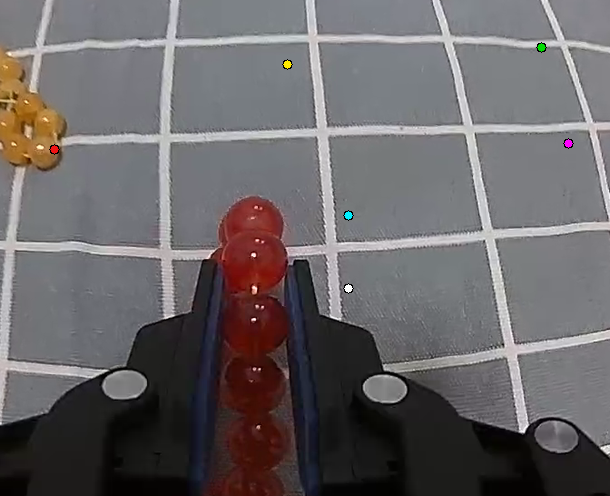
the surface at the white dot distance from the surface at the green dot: 11.9 cm
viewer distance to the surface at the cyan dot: 16.6 cm
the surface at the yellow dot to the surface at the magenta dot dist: 10.2 cm
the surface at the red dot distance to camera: 16.0 cm
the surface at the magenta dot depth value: 17.8 cm
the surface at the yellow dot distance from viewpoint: 17.9 cm
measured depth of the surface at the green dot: 18.9 cm
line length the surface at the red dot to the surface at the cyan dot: 9.3 cm
